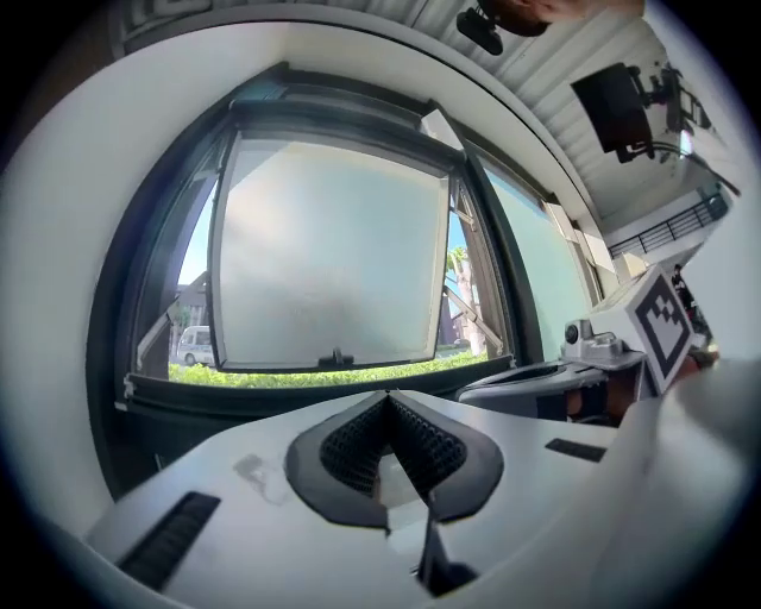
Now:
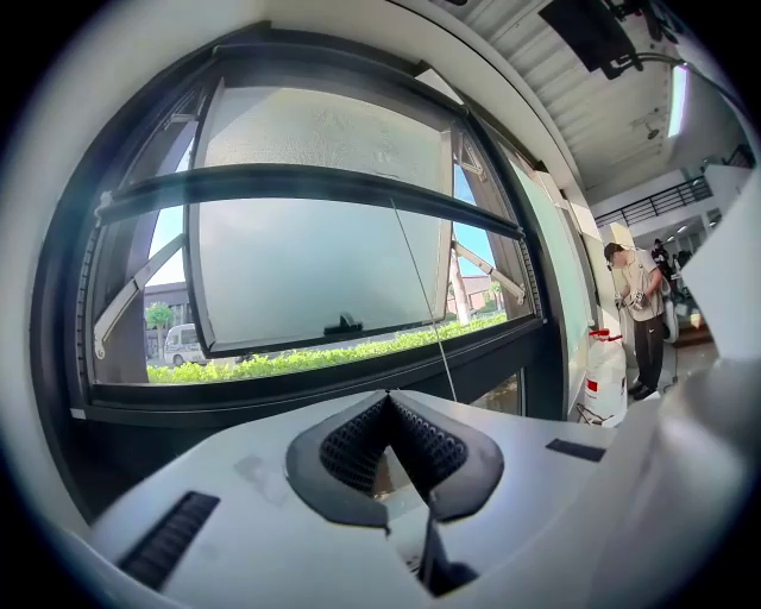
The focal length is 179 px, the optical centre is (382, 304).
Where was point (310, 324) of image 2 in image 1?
[307, 353]
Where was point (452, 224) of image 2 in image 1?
[445, 269]
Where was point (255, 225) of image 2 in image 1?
[266, 268]
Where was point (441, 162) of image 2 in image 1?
[439, 209]
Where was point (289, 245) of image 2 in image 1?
[294, 286]
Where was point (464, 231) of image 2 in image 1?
[455, 277]
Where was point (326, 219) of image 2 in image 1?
[326, 265]
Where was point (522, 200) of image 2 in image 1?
[508, 250]
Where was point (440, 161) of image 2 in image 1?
[438, 207]
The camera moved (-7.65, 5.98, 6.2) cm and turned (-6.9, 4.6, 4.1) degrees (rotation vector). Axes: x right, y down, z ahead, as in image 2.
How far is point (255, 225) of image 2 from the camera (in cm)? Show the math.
Match in image 1: (266, 268)
Lens distortion: too large to triangulate
Depth by eye ≈ 36.9 cm
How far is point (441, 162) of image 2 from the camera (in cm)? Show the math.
Match in image 1: (439, 209)
Lens distortion: too large to triangulate
Depth by eye ≈ 54.6 cm
